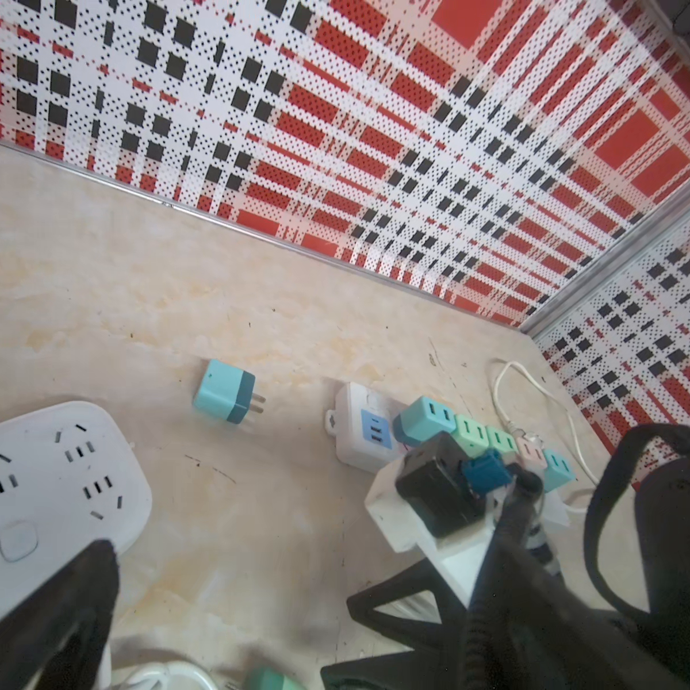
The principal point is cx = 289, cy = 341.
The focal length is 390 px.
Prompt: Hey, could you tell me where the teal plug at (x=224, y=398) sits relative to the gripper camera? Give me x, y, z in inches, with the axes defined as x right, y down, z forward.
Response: (-2.5, 1.8, 13.0)

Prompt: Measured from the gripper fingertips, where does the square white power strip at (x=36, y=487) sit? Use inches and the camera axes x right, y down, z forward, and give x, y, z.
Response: (-5.9, 1.1, 5.0)

